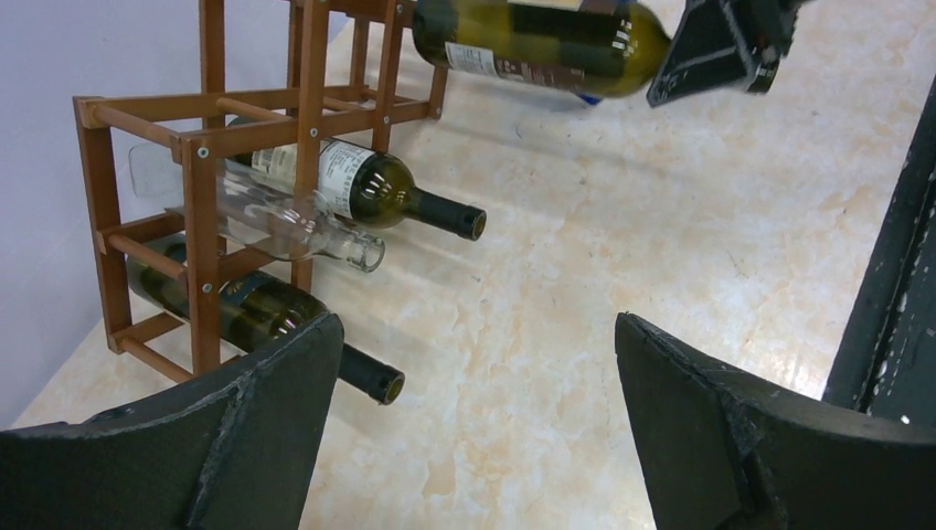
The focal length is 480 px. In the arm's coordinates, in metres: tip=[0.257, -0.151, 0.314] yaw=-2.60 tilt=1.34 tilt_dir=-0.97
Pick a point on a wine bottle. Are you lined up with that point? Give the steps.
Wine bottle: at (583, 46)
Going straight down, the gripper lands at: (569, 439)
Gap right in the image ≈ 0.051 m
Gap up in the image ≈ 0.261 m
Image right, in the arm's axes = (cos(yaw), sin(yaw)) = (cos(-2.60), sin(-2.60)) = (-0.857, -0.516)
Image up, in the arm's axes = (-sin(yaw), cos(yaw)) = (0.516, -0.857)
Move = gap right × image right + gap up × image up = 0.051 × (-0.857, -0.516) + 0.261 × (0.516, -0.857) = (0.091, -0.250) m
Goal = tip + move = (0.257, -0.151) + (0.091, -0.250) = (0.348, -0.401) m
Distance to move = √(0.091² + (-0.250)²) = 0.266 m
Lined up (within 0.02 m)? 0.266 ≥ 0.02, so no
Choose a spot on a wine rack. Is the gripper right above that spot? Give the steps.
Wine rack: at (225, 140)
Going straight down, the gripper lands at: (569, 439)
Gap right in the image ≈ -0.209 m
Gap up in the image ≈ 0.185 m
Image right, in the arm's axes = (cos(yaw), sin(yaw)) = (cos(-2.60), sin(-2.60)) = (-0.857, -0.516)
Image up, in the arm's axes = (-sin(yaw), cos(yaw)) = (0.516, -0.857)
Move = gap right × image right + gap up × image up = -0.209 × (-0.857, -0.516) + 0.185 × (0.516, -0.857) = (0.275, -0.051) m
Goal = tip + move = (0.257, -0.151) + (0.275, -0.051) = (0.532, -0.202) m
Distance to move = √(0.275² + (-0.051)²) = 0.280 m
Lined up (within 0.02 m)? 0.280 ≥ 0.02, so no
